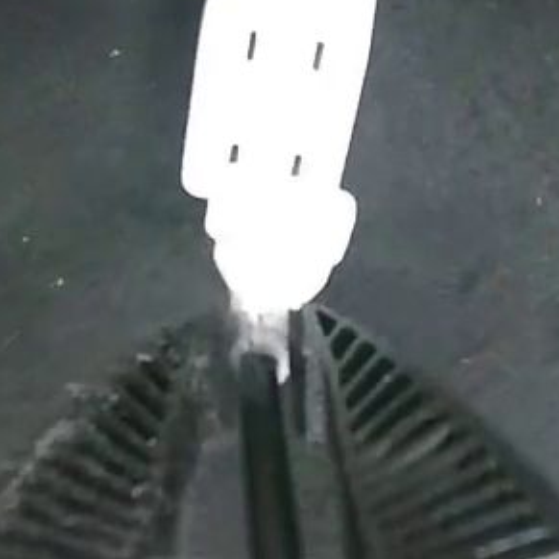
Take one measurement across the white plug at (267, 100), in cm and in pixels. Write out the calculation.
Physical size ≈ 2.9 cm
Edge pixels: (193, 93), (356, 109)
Size in the image = sqrt((356 - 193)^2 + (109 - 93)^2) = 164 px
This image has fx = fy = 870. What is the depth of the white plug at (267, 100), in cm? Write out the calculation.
Depth = focal length * physical size / size in the image = 870 * 2.9 / 164 = 15.4 cm
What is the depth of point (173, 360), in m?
0.117
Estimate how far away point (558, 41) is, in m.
0.179
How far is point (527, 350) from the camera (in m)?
0.213
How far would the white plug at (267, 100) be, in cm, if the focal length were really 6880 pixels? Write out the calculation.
Depth = focal length * physical size / size in the image = 6880 * 2.9 / 164 = 121.7 cm
